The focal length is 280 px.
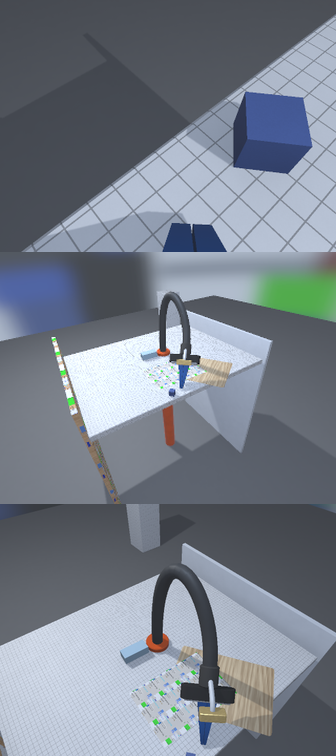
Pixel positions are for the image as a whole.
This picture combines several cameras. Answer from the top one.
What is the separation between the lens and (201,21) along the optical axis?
68.34 inches

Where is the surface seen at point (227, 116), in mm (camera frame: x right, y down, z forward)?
(33, -5, 152)

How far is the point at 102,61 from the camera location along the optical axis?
4.970 feet

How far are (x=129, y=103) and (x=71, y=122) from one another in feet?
0.936

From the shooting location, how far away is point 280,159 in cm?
12.3

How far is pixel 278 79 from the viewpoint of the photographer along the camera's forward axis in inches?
6.62

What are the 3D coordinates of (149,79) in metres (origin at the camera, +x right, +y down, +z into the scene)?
(-0.097, -0.245, 1.446)

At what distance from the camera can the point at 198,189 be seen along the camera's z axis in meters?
0.127

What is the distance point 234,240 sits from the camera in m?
0.115

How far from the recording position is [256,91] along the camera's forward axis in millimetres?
162

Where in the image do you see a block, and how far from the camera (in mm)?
(270, 133), 114 mm

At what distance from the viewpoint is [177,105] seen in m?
1.348
